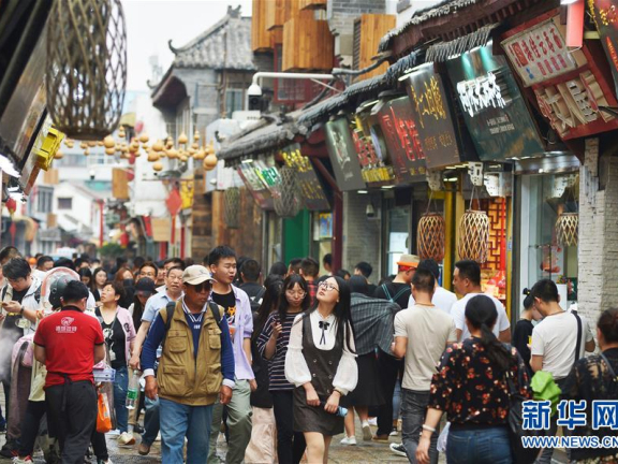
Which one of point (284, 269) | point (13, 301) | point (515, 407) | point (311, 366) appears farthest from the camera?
point (284, 269)

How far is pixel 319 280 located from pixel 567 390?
315cm

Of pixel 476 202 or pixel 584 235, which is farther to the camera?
pixel 476 202

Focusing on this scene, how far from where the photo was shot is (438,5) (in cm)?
1658

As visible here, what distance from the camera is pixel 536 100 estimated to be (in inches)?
544

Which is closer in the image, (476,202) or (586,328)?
(586,328)

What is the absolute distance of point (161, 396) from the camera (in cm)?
973

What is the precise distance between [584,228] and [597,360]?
6.25 meters

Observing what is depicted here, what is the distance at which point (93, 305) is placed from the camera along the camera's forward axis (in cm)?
1228

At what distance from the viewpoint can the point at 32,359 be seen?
11.4 m

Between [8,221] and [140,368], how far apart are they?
70646 mm

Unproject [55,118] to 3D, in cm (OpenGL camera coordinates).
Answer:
(-130, 58, -660)

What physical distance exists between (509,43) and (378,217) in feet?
34.8

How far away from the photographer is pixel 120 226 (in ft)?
213

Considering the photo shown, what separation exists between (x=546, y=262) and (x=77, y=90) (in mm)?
10317

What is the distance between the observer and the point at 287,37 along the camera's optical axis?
2934 centimetres

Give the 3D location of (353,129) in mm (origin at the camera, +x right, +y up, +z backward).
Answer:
(735, 1692, -21400)

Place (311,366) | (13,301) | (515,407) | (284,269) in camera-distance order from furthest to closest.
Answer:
(284,269), (13,301), (311,366), (515,407)

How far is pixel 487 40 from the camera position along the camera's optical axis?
45.3 feet

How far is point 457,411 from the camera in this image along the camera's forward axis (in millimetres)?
7623

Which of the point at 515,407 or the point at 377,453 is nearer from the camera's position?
the point at 515,407

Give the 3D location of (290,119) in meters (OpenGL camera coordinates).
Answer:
(-0.37, 2.19, -25.25)

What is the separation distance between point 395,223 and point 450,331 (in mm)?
12578
